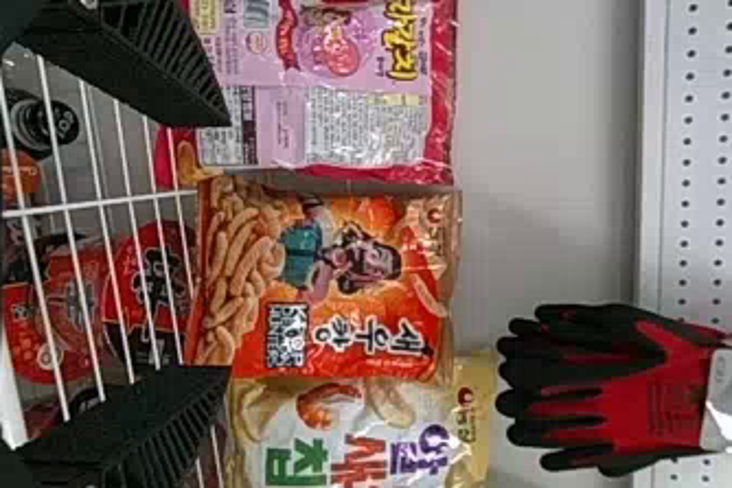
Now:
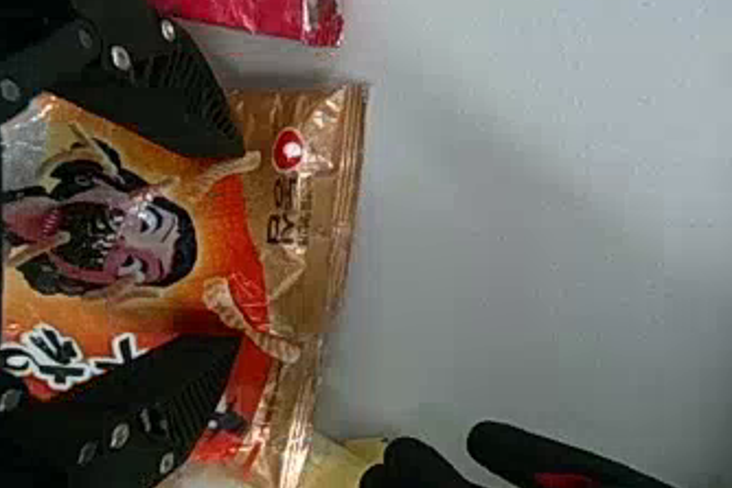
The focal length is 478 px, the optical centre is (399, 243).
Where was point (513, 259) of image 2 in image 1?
[527, 254]
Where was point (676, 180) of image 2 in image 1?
[577, 217]
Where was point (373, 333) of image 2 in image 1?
[470, 300]
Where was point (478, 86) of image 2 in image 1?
[506, 193]
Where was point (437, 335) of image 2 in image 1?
[500, 293]
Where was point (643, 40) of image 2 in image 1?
[559, 175]
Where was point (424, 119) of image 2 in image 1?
[485, 207]
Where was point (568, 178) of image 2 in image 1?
[543, 221]
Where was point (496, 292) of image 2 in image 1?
[522, 268]
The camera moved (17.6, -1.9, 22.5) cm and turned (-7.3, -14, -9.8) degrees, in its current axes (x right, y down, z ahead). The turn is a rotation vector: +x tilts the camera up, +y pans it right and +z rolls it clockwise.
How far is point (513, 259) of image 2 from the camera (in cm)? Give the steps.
Match in image 1: (527, 254)
Lens distortion: small
Corrected for the turn = (527, 254) rotated by (7.3, 14, 9.8) degrees = (665, 226)
Shift in x = 665 - 513 = 152 px
Pixels from centre = 665 - 399 = 266 px
Depth = (focal length * move right - pixels from centre * move ahead) / shift = (478 * 17.6 - 266 * 22.5) / 152 = (8412.8 - 5985) / 152 = 2427.8 / 152 = 16.0 cm
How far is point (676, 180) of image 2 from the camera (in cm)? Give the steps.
Match in image 1: (577, 217)
Lens distortion: small
Corrected for the turn = (577, 217) rotated by (7.3, 14, 9.8) degrees = (737, 194)
Shift in x = 737 - 676 = 61 px
Pixels from centre = 737 - 399 = 338 px
Depth = (focal length * move right - pixels from centre * move ahead) / shift = (478 * 17.6 - 338 * 22.5) / 61 = (8412.8 - 7605) / 61 = 807.8 / 61 = 13.2 cm
